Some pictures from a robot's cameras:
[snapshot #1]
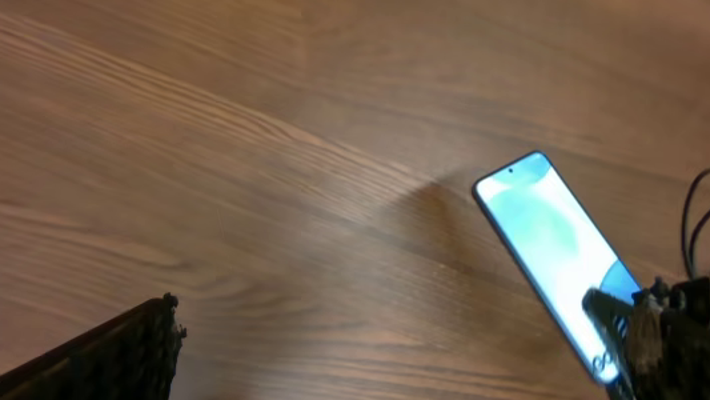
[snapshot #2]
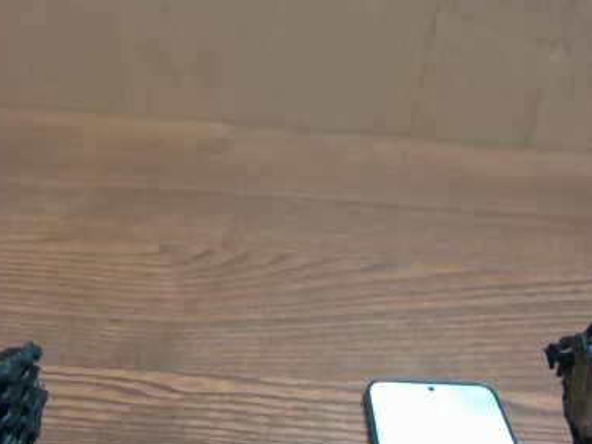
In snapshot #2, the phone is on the right.
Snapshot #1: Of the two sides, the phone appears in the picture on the right.
